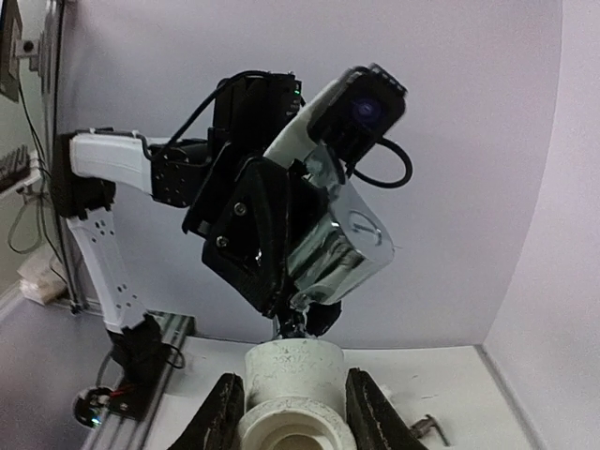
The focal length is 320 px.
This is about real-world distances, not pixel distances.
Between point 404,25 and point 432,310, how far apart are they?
23.62 inches

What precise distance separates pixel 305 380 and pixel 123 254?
2.248 ft

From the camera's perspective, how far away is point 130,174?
312 millimetres

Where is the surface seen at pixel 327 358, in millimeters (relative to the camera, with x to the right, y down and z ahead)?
(10, 40, 92)

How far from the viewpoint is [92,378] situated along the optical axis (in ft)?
1.650

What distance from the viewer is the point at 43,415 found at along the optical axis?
0.389 meters

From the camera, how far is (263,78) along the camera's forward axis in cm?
22.6

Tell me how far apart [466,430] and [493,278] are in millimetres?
352

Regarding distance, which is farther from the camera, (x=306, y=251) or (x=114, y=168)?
(x=114, y=168)

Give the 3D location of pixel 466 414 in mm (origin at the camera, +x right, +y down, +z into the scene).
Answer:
(344, 376, 503)

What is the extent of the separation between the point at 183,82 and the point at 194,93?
0.030 m

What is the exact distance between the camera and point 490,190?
57.8cm

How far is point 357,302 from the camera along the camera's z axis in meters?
0.672

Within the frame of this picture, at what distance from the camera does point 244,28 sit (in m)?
0.484

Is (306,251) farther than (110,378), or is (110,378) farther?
(110,378)

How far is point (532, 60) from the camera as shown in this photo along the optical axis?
1.554 feet

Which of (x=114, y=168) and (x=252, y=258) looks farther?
(x=114, y=168)

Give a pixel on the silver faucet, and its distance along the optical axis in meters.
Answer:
(342, 248), 0.099 meters
